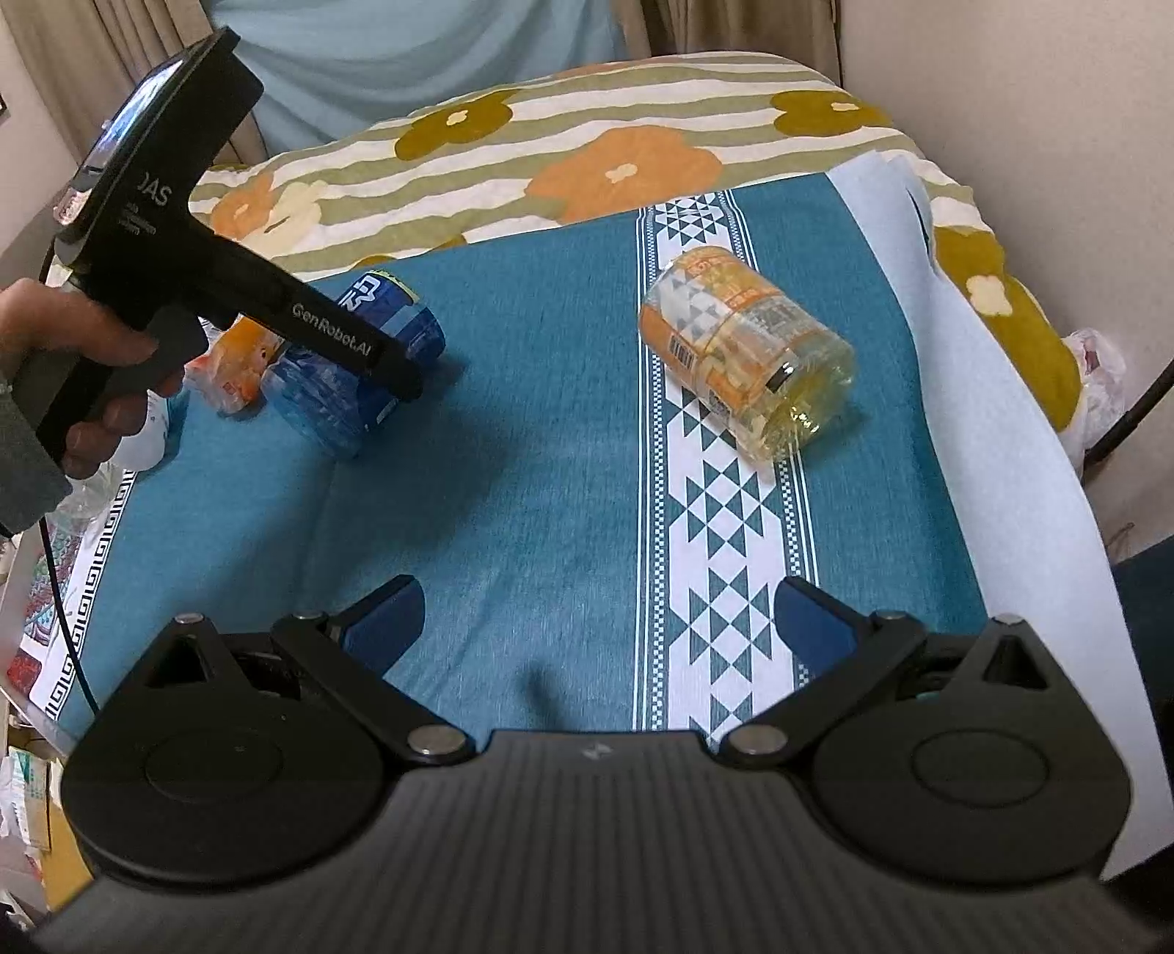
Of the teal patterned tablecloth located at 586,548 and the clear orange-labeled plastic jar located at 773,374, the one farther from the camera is the teal patterned tablecloth.
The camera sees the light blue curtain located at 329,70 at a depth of 117 cm.
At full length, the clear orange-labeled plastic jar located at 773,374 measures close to 9 cm.
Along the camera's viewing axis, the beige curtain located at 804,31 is 99 cm out.
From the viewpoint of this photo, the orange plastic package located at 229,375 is 30 cm away.
